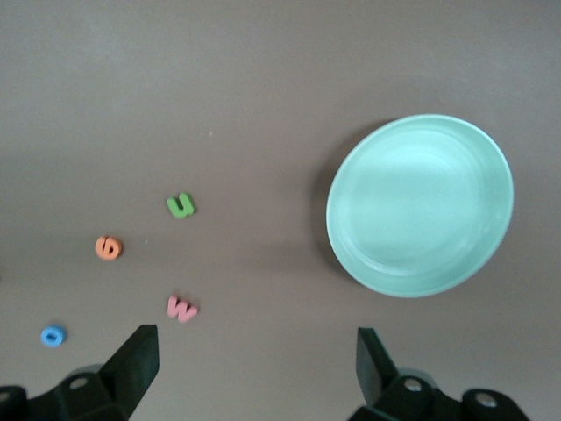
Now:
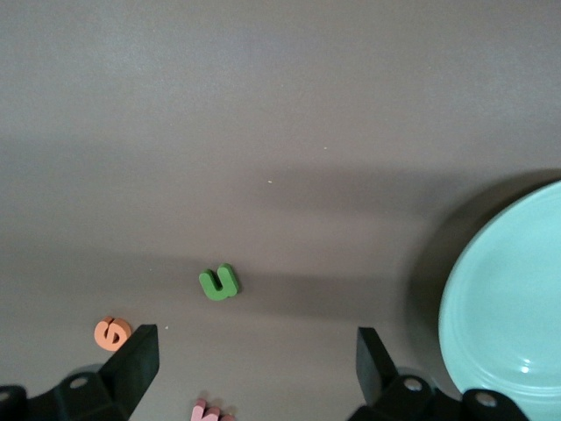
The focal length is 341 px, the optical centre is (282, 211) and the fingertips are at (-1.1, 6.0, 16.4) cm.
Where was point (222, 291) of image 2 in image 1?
[183, 210]
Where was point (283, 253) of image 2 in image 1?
[224, 182]
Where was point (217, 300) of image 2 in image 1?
[180, 217]
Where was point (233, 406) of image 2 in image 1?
[198, 298]
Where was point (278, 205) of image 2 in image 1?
[218, 149]
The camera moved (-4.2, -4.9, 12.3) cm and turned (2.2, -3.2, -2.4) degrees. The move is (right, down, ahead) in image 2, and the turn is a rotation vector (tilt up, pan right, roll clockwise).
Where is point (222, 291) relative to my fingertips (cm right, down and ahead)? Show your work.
Same point in image 1: (183, 210)
Lens distortion: small
With the camera's turn undone = (183, 210) rotated by (-2.2, 3.2, 2.4) degrees = (203, 219)
Shift in y = 219 - 291 = -72 px
Pixels from centre = 219 - 211 = 8 px
Depth = (focal length * move down - pixels from centre * move ahead) / shift = (341 * (-4.9) - 8 * 12.3) / (-72) = (-1670.9 - 98.4) / (-72) = -1769.3 / (-72) = 24.6 cm
Right of the camera = (x - centre x) * depth / focal length = (222 - 282) * 24.6 / 341 = -4.3 cm
Down from the camera = (y - centre y) * depth / focal length = (291 - 211) * 24.6 / 341 = 5.8 cm
From the fingertips = (right, down, depth) - fingertips = (-4.3, 5.8, 24.6) - (-1.1, 6.0, 16.4) = (-3.2, -0.2, 8.2) cm
Between the fingers? no
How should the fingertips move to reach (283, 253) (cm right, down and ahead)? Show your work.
Same point in image 1: (224, 182)
Lens distortion: small
With the camera's turn undone = (224, 182) rotated by (-2.2, 3.2, 2.4) degrees = (245, 193)
Shift in y = 193 - 253 = -60 px
Pixels from centre = 193 - 211 = -18 px
Depth = (focal length * move down - pixels from centre * move ahead) / shift = (341 * (-4.9) - (-18) * 12.3) / (-60) = (-1670.9 - (-221.4)) / (-60) = -1449.5 / (-60) = 24.2 cm
Right of the camera = (x - centre x) * depth / focal length = (283 - 282) * 24.2 / 341 = 0.1 cm
Down from the camera = (y - centre y) * depth / focal length = (253 - 211) * 24.2 / 341 = 3.0 cm
From the fingertips = (right, down, depth) - fingertips = (0.1, 3.0, 24.2) - (-1.1, 6.0, 16.4) = (1.2, -3.0, 7.8) cm
Between the fingers? no
